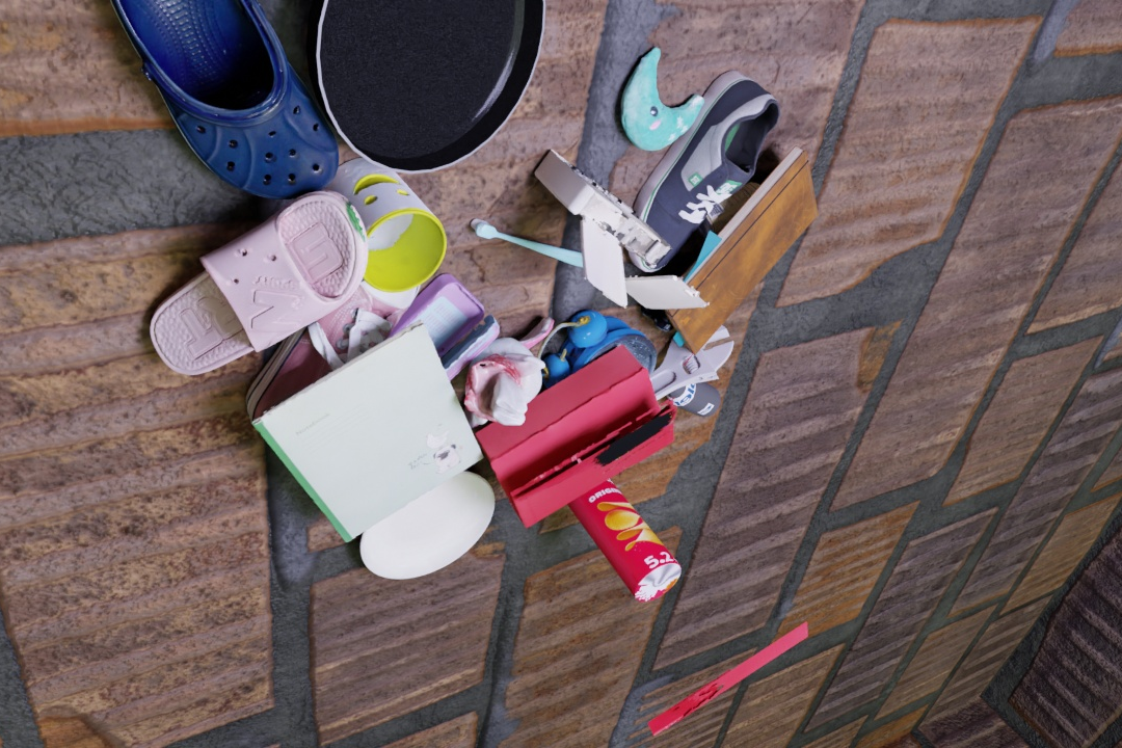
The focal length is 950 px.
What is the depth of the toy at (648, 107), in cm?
97.2
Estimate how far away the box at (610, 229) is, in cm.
94.3
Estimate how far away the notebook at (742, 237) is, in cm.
111.7
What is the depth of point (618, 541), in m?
1.189
